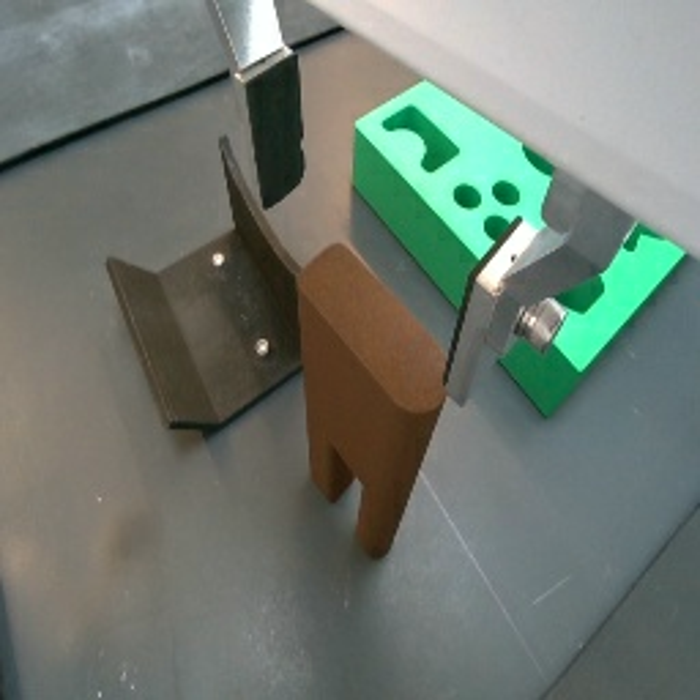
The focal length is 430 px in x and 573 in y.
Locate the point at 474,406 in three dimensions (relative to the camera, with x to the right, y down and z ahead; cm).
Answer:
(9.6, 3.0, 30.8)

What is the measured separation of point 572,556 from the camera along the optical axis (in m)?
0.266

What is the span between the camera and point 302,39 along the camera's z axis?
19.39 inches

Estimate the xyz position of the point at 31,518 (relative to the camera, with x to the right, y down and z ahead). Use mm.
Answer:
(-196, 80, 266)

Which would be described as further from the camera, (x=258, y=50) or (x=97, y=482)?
(x=97, y=482)

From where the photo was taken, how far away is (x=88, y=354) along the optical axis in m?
0.317

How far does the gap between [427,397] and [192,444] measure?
203 mm

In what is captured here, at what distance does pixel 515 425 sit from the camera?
0.302 meters

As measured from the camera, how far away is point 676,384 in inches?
12.59

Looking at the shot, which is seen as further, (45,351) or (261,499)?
(45,351)

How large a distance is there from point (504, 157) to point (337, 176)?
0.149 metres

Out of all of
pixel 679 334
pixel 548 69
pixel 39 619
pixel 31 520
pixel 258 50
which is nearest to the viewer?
pixel 548 69

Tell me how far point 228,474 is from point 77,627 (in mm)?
103

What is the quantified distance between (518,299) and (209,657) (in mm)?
226

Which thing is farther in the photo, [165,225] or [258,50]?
[165,225]

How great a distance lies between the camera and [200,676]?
0.767 ft

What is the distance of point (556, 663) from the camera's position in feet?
0.791

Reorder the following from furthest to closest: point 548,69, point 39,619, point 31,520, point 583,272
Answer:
point 31,520 → point 39,619 → point 583,272 → point 548,69

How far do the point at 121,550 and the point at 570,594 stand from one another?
274 millimetres

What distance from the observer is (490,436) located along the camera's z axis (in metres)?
0.299

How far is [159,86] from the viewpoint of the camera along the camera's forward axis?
0.437 m

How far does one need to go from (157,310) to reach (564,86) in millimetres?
300

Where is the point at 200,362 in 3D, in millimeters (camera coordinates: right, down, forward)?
(-102, 7, 308)
